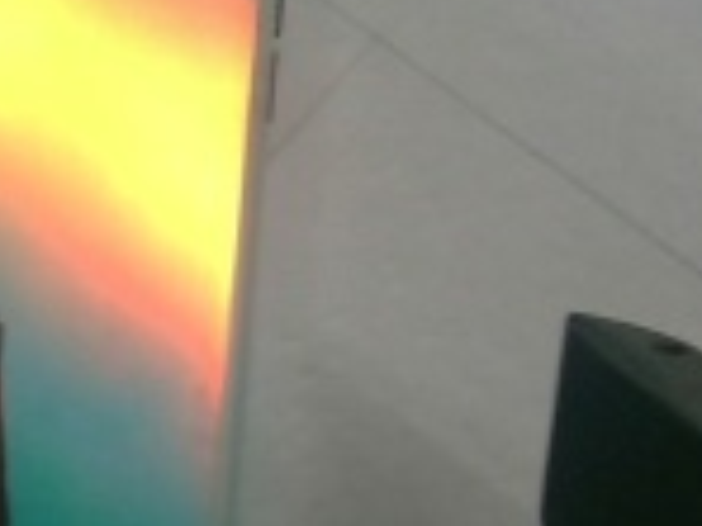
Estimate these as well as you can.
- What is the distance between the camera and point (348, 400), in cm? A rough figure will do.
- 14 centimeters
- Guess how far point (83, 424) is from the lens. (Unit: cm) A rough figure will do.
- 14 centimeters
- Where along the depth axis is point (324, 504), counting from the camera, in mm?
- 139 millimeters
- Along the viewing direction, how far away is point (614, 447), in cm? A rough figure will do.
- 9 centimeters
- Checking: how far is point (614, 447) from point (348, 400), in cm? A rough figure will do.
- 6 centimeters
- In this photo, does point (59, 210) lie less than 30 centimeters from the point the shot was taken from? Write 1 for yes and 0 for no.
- 1
